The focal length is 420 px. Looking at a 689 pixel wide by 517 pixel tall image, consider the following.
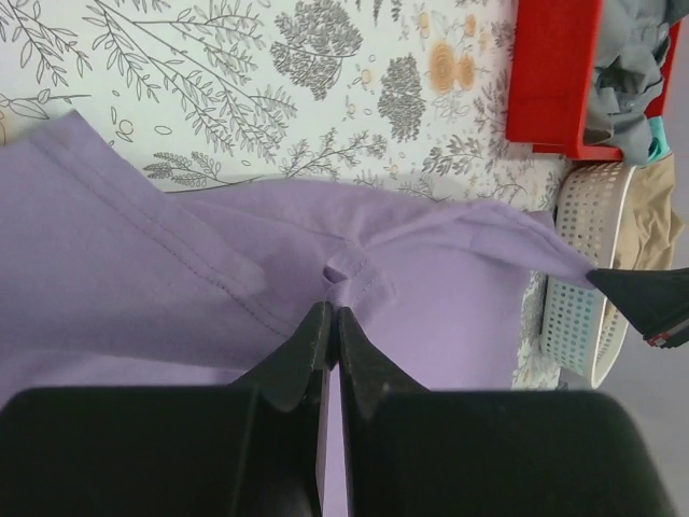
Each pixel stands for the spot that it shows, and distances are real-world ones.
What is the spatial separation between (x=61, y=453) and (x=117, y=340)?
17.9cm

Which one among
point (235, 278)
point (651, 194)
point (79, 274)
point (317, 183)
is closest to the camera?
point (79, 274)

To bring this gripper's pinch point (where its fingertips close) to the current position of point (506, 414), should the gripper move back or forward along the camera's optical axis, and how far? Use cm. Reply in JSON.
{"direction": "back", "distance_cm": 11.8}

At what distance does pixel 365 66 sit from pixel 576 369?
1.898ft

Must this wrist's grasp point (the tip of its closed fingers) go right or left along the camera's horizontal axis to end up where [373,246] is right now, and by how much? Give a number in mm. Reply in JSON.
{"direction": "right", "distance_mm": 28}

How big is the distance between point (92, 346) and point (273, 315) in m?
0.082

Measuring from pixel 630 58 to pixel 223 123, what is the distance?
496mm

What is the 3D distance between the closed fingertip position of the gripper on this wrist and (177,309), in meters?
0.089

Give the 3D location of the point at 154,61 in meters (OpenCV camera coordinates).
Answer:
(-0.081, -0.089, 0.187)

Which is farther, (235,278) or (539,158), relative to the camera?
(539,158)

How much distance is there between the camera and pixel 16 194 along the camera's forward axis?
15.8 cm

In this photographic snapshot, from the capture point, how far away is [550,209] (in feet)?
1.978

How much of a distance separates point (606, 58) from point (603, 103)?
5.7 centimetres

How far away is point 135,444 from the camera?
30 millimetres

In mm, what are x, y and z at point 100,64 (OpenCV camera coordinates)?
(-97, -82, 172)

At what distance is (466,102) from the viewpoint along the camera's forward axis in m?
0.383

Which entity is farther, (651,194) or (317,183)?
(651,194)

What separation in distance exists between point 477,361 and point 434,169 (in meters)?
0.245

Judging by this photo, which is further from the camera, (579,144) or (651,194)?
(651,194)

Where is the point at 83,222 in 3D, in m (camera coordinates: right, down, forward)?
(-0.105, -0.017, 0.173)

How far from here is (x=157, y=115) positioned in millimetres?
192

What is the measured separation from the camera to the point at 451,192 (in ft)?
1.288

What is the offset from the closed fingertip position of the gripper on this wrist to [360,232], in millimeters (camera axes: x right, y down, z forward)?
(18, -38, 136)

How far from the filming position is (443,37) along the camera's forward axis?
1.110 ft

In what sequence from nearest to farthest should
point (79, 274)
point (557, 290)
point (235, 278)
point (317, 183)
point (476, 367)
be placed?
point (79, 274)
point (235, 278)
point (317, 183)
point (476, 367)
point (557, 290)

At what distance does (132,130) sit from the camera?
7.31 inches

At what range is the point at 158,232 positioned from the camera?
0.191m
